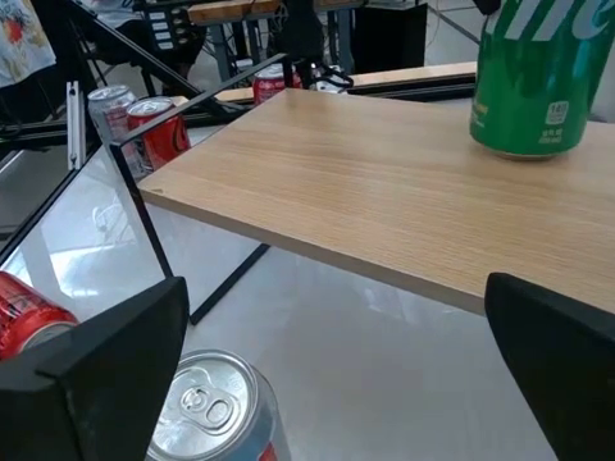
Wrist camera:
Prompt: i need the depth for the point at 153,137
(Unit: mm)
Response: 496 mm.

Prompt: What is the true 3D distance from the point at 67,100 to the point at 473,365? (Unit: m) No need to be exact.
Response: 0.73 m.

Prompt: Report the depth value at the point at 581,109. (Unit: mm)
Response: 230 mm.

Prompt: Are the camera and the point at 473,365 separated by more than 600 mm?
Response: No.

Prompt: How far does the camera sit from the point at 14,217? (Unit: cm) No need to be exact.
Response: 221 cm.

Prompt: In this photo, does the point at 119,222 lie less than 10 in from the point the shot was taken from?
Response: No.

